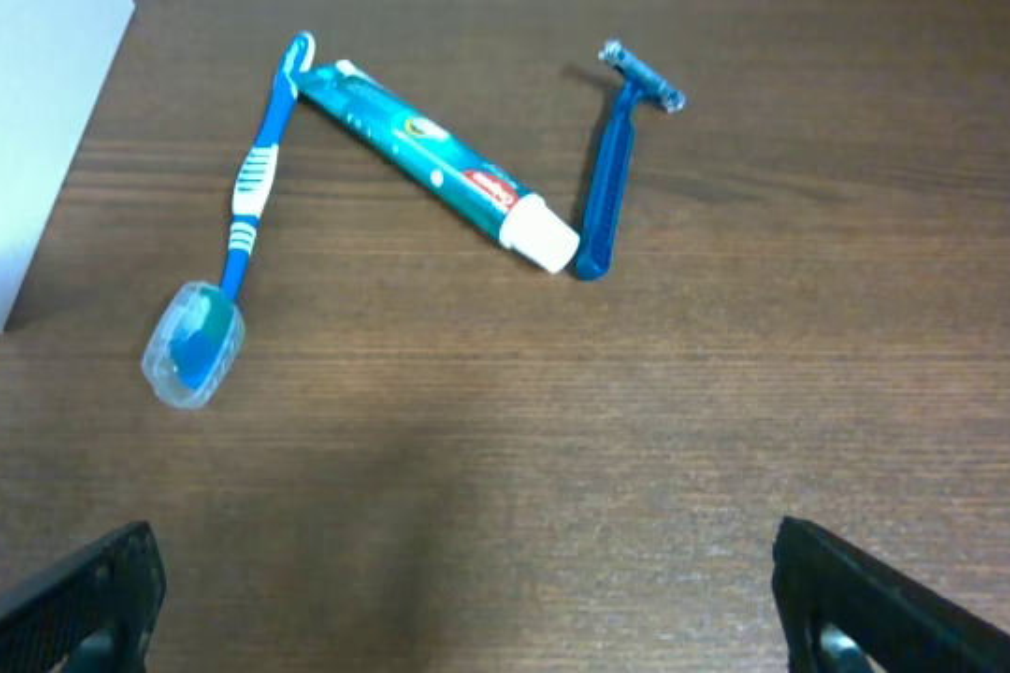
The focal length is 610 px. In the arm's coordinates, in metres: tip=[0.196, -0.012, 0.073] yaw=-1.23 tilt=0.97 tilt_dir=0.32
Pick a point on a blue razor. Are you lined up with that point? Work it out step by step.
Blue razor: pixel (648, 86)
Spot straight below the gripper: (441, 617)
Offset right in the picture: about 0.087 m
Offset up in the picture: about 0.214 m
Picture right, in the arm's axes = (cos(yaw), sin(yaw)) = (cos(-1.23), sin(-1.23)) = (0.334, -0.942)
Picture up, in the arm's axes = (-sin(yaw), cos(yaw)) = (0.942, 0.334)
Move = offset right * picture right + offset up * picture up = 0.087 * (0.334, -0.942) + 0.214 * (0.942, 0.334) = (0.231, -0.010) m
Goal = tip + move = (0.196, -0.012) + (0.231, -0.010) = (0.427, -0.022) m
Distance to move = sqrt(0.231^2 + (-0.010)^2) = 0.231 m
Lined up (within 0.02 m)? 0.231 >= 0.02, so no
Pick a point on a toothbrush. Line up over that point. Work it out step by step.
Toothbrush: pixel (257, 174)
Spot straight below the gripper: (441, 617)
Offset right in the picture: about -0.076 m
Offset up in the picture: about 0.156 m
Picture right, in the arm's axes = (cos(yaw), sin(yaw)) = (cos(-1.23), sin(-1.23)) = (0.334, -0.942)
Picture up, in the arm's axes = (-sin(yaw), cos(yaw)) = (0.942, 0.334)
Move = offset right * picture right + offset up * picture up = -0.076 * (0.334, -0.942) + 0.156 * (0.942, 0.334) = (0.122, 0.124) m
Goal = tip + move = (0.196, -0.012) + (0.122, 0.124) = (0.318, 0.112) m
Distance to move = sqrt(0.122^2 + 0.124^2) = 0.174 m
Lined up to begin with (within 0.02 m)? 0.174 >= 0.02, so no
